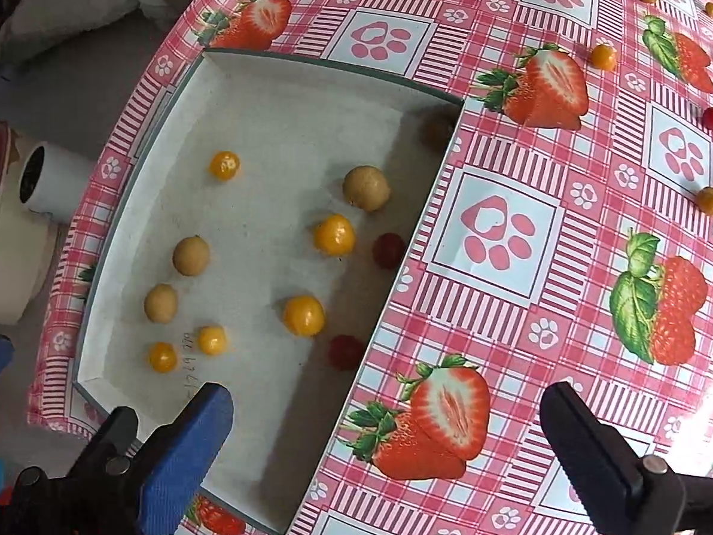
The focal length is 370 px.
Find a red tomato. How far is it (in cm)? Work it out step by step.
Position in the image: (346, 352)
Endpoints: (339, 370), (351, 335)
Size in the image = √((351 − 339)² + (370 − 335)²) = 37 px
Physical size ≈ 2.2 cm
Distance = focal length × physical size / size in the image = 370 × 2.2 / 37 = 22.0 cm
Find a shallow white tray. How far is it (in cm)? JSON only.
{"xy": [299, 122], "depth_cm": 23.9}
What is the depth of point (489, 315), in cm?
21.4
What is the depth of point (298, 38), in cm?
25.3
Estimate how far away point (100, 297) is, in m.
0.223
